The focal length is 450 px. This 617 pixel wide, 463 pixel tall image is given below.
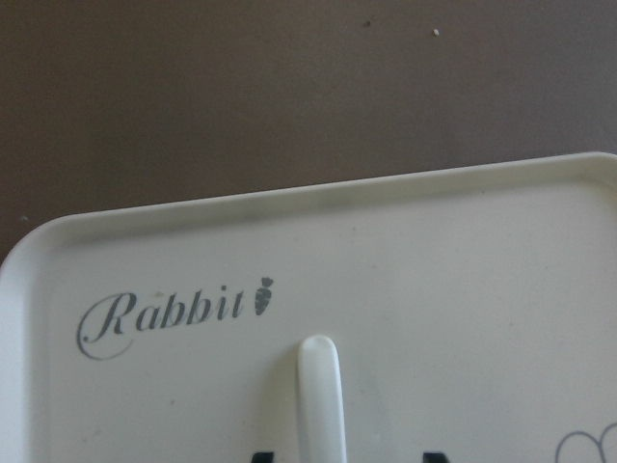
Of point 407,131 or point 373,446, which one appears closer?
point 373,446

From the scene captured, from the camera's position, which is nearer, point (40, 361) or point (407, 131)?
point (40, 361)

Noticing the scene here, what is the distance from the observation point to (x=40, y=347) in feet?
0.63

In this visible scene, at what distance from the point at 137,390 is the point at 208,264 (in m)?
0.06

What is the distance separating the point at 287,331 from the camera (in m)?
0.20

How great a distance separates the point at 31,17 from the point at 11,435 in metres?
0.20

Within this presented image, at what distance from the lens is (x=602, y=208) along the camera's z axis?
21.7cm

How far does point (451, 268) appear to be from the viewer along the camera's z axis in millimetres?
207

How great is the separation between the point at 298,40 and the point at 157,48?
7.4cm

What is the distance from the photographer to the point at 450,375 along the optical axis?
0.20 metres

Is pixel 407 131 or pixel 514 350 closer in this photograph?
pixel 514 350

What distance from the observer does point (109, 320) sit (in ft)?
0.64

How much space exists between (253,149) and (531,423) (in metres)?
0.18

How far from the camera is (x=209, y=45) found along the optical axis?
23.4 cm

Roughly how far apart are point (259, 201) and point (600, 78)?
0.19 meters

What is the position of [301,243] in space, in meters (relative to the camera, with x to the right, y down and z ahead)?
(-0.004, 0.006, 0.207)

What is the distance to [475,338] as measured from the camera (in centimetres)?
20.0

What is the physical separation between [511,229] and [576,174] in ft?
0.14

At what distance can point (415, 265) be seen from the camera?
20.7 cm

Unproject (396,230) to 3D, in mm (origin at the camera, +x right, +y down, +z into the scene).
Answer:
(41, 0, 211)

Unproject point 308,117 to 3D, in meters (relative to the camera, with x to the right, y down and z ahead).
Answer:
(-0.001, -0.057, 0.226)
